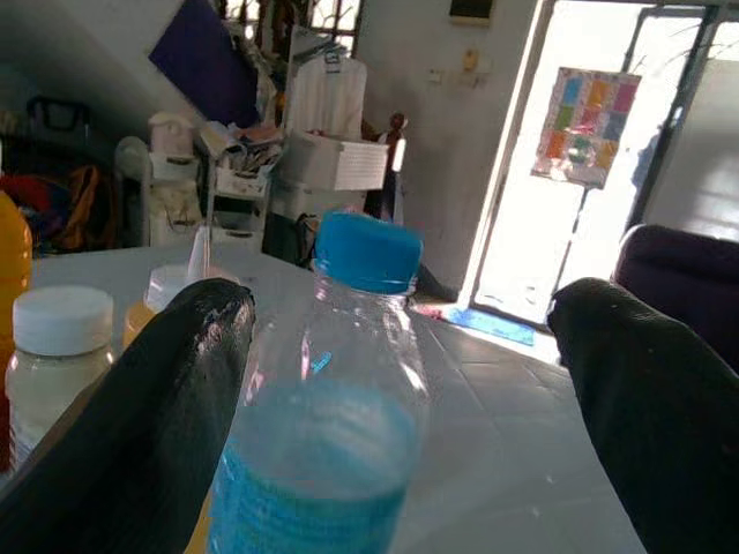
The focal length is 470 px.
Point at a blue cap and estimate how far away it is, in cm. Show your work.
Pixel: (371, 254)
Edge pixels: (317, 240), (417, 268)
Size in the image = √((417 − 317)² + (268 − 240)²) = 104 px
Real size ≈ 3.0 cm
Distance = focal length × real size / size in the image = 470 × 3.0 / 104 = 13.6 cm
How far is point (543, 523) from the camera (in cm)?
31.6
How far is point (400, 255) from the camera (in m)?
0.131
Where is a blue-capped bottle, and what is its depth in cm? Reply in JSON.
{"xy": [321, 450], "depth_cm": 12.5}
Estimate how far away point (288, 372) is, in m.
0.131
